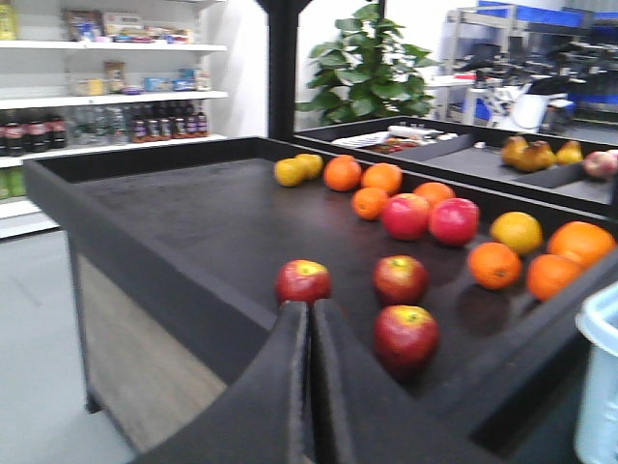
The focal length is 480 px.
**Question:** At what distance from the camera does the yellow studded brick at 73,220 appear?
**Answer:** I can't answer that: there isn't a yellow studded brick in the photo.

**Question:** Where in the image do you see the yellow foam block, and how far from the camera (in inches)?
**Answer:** I'd need a view that shows the yellow foam block, and this one doesn't.

